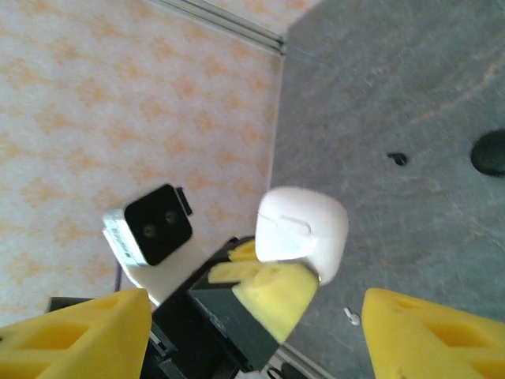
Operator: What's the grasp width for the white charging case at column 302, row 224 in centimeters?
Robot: 4.3
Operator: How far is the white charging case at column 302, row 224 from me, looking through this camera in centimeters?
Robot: 14.0
